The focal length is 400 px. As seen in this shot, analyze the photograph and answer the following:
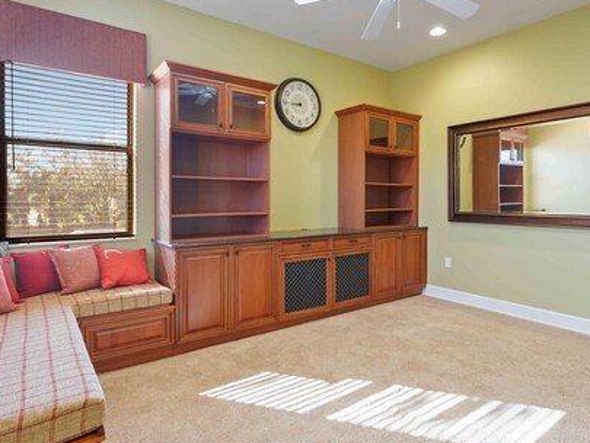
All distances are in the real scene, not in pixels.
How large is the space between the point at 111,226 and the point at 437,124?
3760mm

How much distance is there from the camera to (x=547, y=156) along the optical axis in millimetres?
3722

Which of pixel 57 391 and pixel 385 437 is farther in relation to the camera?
pixel 385 437

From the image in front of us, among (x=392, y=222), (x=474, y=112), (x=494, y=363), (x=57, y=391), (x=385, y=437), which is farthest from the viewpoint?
(x=392, y=222)

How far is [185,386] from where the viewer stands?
277cm

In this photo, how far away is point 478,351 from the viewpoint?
312 cm

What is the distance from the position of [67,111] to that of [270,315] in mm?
2426

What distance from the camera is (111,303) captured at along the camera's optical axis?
3037 mm

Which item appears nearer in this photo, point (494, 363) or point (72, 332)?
point (72, 332)

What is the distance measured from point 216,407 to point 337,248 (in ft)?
6.86

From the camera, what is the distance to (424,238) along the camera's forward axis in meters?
4.92

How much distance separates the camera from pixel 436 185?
4.80 meters

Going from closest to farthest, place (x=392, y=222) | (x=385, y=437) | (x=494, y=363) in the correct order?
(x=385, y=437), (x=494, y=363), (x=392, y=222)

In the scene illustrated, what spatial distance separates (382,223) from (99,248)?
330cm

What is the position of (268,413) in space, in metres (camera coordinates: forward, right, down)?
(2.40, -0.13, 1.09)

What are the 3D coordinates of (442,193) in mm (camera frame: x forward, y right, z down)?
(4728, 1846, -359)

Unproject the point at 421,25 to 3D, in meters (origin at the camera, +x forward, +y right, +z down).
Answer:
(3.83, 1.33, -2.03)

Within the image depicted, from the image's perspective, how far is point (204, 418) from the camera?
2.37 meters

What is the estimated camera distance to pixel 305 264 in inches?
156

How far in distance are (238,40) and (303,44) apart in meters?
0.86

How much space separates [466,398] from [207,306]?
81.8 inches

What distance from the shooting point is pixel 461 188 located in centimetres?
451

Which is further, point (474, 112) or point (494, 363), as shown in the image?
point (474, 112)
